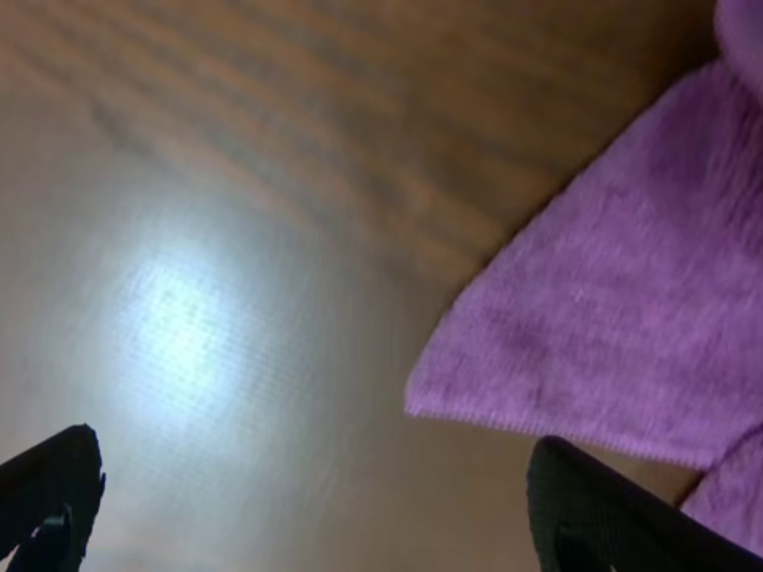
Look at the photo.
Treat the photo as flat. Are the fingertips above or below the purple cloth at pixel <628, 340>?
below
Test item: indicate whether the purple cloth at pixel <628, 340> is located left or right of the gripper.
right
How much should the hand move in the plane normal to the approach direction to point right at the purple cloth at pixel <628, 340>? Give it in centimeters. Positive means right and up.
11.3, -2.3
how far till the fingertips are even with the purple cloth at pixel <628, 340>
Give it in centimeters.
8.7
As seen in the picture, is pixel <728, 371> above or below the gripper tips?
above
